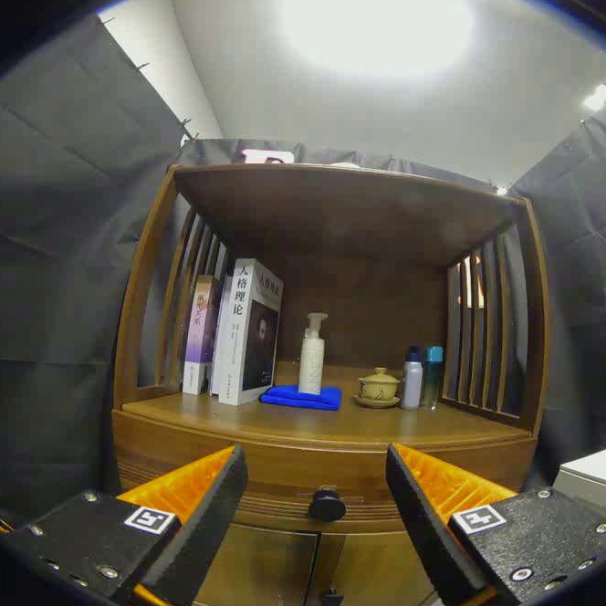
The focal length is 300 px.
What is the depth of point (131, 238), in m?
0.971
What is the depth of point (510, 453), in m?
0.279
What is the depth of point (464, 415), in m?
0.452
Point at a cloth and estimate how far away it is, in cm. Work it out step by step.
Location: (281, 395)
Opposite edges: (262, 395), (339, 399)
Size in pixels = sqrt((339 - 262)^2 + (399 - 395)^2) = 77 px
Physical size ≈ 13.4 cm
Distance from the camera = focal length * physical size / size in pixels = 300 * 13.4 / 77 = 52.2 cm
